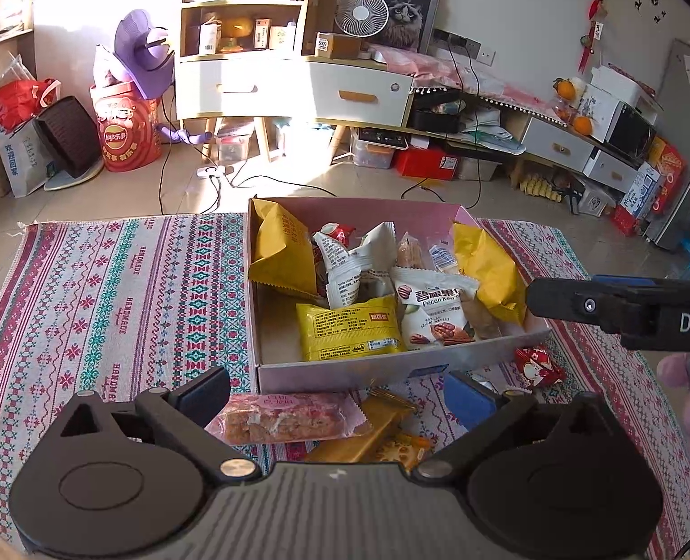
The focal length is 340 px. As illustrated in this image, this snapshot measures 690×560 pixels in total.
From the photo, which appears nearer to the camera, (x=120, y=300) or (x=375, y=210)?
(x=120, y=300)

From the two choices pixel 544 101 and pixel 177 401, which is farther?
pixel 544 101

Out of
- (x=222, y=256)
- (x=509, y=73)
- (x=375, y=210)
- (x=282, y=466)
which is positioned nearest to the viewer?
(x=282, y=466)

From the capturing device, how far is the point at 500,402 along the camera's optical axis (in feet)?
0.30

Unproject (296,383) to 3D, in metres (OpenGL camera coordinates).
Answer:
(-0.032, -0.069, -0.215)

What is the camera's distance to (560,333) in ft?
1.06

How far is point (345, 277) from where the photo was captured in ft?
0.88

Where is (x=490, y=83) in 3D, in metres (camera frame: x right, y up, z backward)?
(0.560, 0.763, -1.041)

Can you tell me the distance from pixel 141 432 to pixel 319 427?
131 mm

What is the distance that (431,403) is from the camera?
241 mm

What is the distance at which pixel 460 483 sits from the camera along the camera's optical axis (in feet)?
0.19

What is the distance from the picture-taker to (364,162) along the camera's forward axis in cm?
123.1

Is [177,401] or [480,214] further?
[480,214]

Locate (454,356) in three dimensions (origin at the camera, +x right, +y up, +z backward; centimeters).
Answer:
(8.2, -5.6, -23.6)

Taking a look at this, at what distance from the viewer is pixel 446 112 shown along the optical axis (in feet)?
3.44

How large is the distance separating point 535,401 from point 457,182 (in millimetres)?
1358

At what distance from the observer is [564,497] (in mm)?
43

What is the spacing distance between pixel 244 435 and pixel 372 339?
0.11 meters

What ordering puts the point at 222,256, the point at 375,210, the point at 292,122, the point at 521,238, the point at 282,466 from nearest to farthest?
the point at 282,466 → the point at 222,256 → the point at 375,210 → the point at 521,238 → the point at 292,122

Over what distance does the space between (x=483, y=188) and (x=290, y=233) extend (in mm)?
1283

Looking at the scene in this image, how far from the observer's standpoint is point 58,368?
0.639 feet

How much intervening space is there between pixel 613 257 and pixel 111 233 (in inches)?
75.05

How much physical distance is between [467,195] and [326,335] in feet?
3.88
